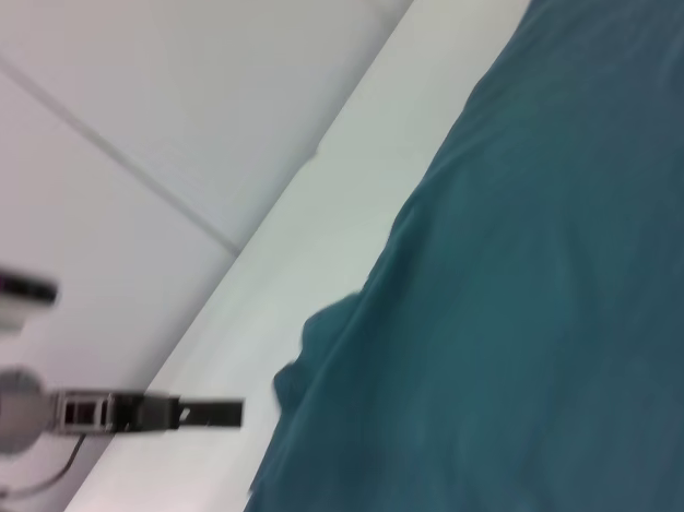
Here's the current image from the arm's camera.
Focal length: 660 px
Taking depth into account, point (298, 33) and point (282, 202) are 0.219 m apart.
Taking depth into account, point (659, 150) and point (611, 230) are 0.065 m apart.
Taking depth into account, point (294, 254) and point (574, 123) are 0.336 m apart.
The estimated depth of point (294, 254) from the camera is 0.737 m.
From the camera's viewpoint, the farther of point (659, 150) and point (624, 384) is point (659, 150).
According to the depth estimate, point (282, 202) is 0.850 m from the camera.
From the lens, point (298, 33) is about 0.859 m away.
